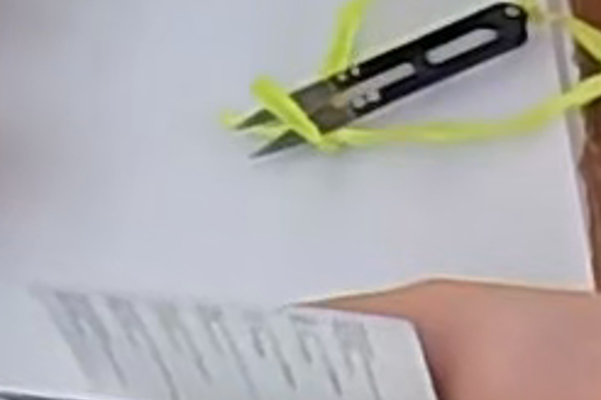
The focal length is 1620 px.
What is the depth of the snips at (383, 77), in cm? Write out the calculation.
Endpoints: (244, 132), (521, 6)
Actual size ≈ 10.1 cm
Apparent size = √((521 - 244)² + (132 - 6)²) = 304 px
Distance = focal length × actual size / apparent size = 1620 × 10.1 / 304 = 53.8 cm
